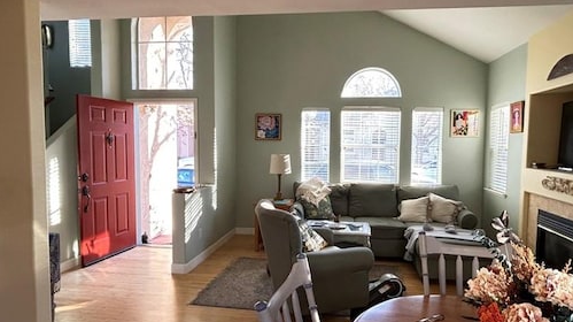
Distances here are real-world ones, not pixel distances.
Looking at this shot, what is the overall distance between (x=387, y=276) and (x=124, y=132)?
3.86 m

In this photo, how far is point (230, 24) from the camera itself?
5.76 m

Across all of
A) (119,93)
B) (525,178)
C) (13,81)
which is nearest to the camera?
(13,81)

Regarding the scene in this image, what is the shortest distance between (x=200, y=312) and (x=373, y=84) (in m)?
4.09

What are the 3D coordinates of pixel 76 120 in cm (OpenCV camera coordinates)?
(-240, -47, 449)

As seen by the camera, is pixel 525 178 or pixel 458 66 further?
pixel 458 66

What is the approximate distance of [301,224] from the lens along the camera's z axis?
3.33 meters

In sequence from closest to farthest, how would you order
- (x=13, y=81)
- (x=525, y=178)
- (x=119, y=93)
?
(x=13, y=81)
(x=525, y=178)
(x=119, y=93)

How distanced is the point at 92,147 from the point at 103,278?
59.7 inches

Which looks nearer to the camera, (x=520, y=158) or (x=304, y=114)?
(x=520, y=158)

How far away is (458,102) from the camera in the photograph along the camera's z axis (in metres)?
5.52

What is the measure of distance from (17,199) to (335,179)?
13.7 feet

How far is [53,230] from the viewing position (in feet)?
14.1

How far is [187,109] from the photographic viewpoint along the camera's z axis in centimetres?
607

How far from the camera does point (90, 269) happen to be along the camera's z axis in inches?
175

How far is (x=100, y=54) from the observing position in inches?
199

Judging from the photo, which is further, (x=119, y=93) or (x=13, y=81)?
(x=119, y=93)

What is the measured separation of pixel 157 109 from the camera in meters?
6.12

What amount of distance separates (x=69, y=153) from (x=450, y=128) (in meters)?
5.12

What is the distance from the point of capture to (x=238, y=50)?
606cm

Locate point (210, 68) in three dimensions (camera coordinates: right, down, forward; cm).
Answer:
(-103, -126, 525)

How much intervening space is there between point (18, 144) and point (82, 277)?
223 cm

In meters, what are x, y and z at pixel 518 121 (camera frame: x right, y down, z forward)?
(2.71, -0.46, 4.27)
